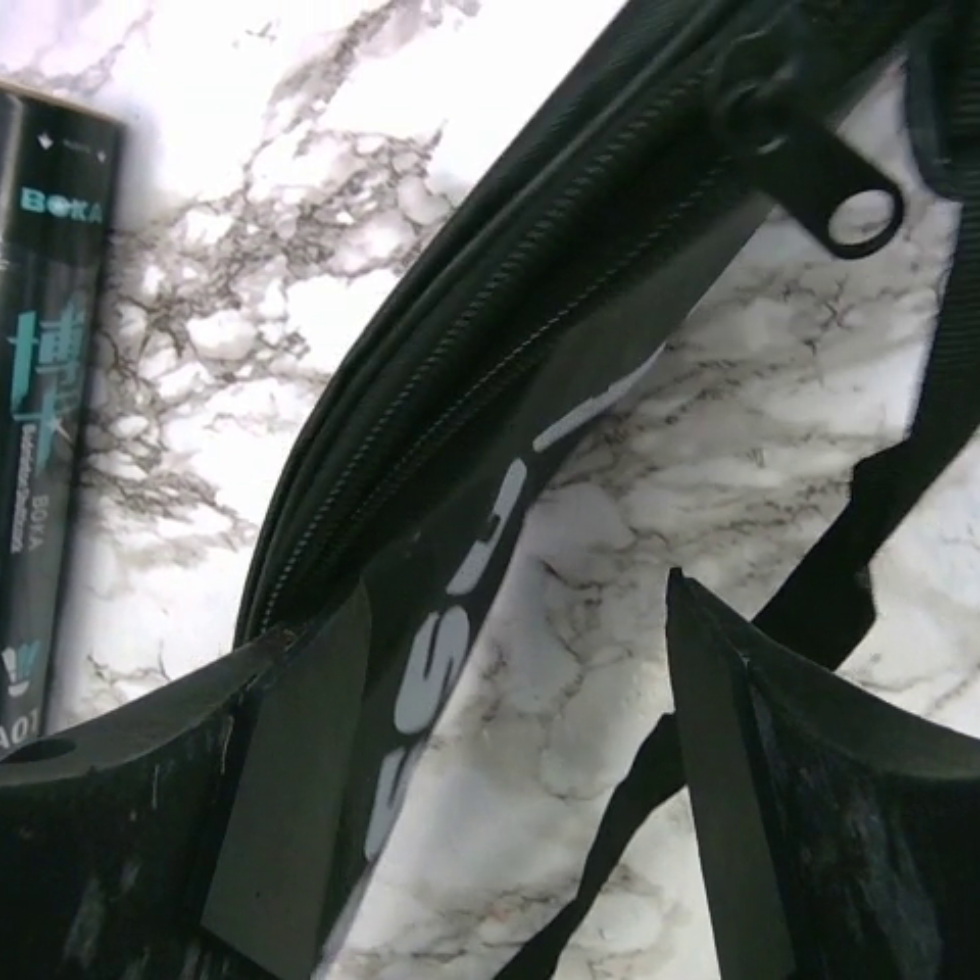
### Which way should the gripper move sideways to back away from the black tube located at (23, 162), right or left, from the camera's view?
Right.

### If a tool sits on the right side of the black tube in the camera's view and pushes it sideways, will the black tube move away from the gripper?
Yes.

